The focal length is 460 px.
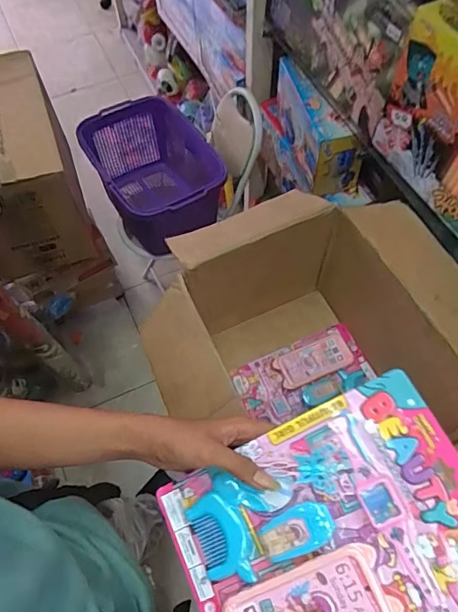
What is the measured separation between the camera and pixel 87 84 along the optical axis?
246.2 centimetres

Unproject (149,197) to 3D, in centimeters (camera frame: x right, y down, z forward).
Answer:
(-26.0, -34.7, 156.1)

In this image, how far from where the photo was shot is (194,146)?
1.51 m

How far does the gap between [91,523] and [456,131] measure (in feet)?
2.44

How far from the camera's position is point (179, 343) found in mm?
694

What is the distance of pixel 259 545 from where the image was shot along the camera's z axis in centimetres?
41.0

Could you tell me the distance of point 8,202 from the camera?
1.09 m

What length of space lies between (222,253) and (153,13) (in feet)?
5.89

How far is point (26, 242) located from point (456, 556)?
116.3 centimetres

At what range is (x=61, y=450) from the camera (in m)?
0.44

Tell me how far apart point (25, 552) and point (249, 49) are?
1172mm

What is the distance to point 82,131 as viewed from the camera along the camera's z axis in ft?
4.52

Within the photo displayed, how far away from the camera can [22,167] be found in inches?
54.05

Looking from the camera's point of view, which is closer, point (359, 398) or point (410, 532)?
point (410, 532)

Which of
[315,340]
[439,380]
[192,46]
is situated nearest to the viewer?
[439,380]

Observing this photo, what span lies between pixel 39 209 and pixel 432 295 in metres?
0.91

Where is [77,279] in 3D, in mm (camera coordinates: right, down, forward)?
(-465, -71, 1430)

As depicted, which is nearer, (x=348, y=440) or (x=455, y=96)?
(x=348, y=440)

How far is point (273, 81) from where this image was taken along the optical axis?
1.18 meters

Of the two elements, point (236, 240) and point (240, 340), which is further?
point (240, 340)

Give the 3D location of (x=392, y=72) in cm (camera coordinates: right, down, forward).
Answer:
(27.0, -37.7, 79.4)

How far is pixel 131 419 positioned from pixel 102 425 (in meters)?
0.03

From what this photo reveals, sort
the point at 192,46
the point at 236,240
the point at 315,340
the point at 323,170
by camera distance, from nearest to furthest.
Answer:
the point at 236,240, the point at 315,340, the point at 323,170, the point at 192,46
